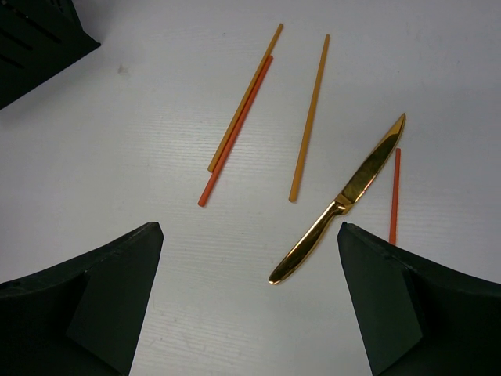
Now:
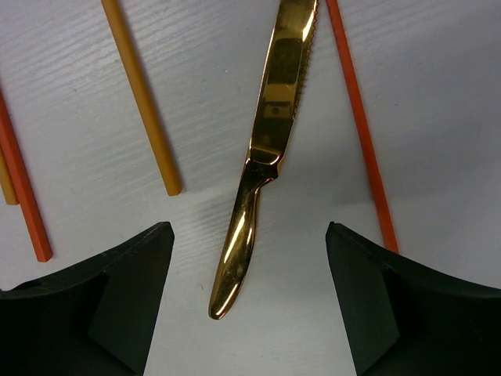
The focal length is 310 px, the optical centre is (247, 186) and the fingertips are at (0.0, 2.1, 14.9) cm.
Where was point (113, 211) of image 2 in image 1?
[254, 196]
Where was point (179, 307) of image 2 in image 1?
[249, 269]
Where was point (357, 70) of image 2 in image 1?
[400, 180]
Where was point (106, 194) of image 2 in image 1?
[256, 186]
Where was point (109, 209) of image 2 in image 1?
[252, 195]
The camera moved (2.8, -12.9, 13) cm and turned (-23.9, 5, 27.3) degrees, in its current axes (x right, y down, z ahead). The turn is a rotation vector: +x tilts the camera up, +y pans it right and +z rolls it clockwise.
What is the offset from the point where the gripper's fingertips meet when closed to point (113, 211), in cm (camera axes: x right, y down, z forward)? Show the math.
Match in image 1: (254, 196)
Lens distortion: small
Corrected for the turn = (254, 196) rotated by (23.9, -5, -27.3) degrees = (199, 67)
Disparity in y = 67 - 211 = -144 px
Pixels from centre = 67 - 186 = -119 px
Depth = (focal length × move down - pixels from centre × move ahead) / disparity = (310 × (-12.9) - (-119) × 13) / (-144) = (-3999 - (-1547)) / (-144) = -2452 / (-144) = 17.0 cm
Right of the camera = (x - centre x) × depth / focal length = (113 - 247) × 17.0 / 310 = -7.3 cm
Down from the camera = (y - centre y) × depth / focal length = (211 - 186) × 17.0 / 310 = 1.4 cm
From the fingertips = (right, down, depth) - fingertips = (-7.3, 1.4, 17.0) - (0.0, 2.1, 14.9) = (-7.3, -0.7, 2.1) cm
Is that point where the fingertips would close? no
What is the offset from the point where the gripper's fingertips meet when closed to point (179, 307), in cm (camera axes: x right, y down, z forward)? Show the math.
Match in image 1: (249, 269)
Lens distortion: small
Corrected for the turn = (249, 269) rotated by (23.9, -5, -27.3) degrees = (230, 139)
Disparity in y = 139 - 307 = -168 px
Pixels from centre = 139 - 186 = -47 px
Depth = (focal length × move down - pixels from centre × move ahead) / disparity = (310 × (-12.9) - (-47) × 13) / (-168) = (-3999 - (-611)) / (-168) = -3388 / (-168) = 20.2 cm
Right of the camera = (x - centre x) × depth / focal length = (179 - 247) × 20.2 / 310 = -4.4 cm
Down from the camera = (y - centre y) × depth / focal length = (307 - 186) × 20.2 / 310 = 7.9 cm
From the fingertips = (right, down, depth) - fingertips = (-4.4, 7.9, 20.2) - (0.0, 2.1, 14.9) = (-4.4, 5.8, 5.3) cm
Is that point where the fingertips would close? no
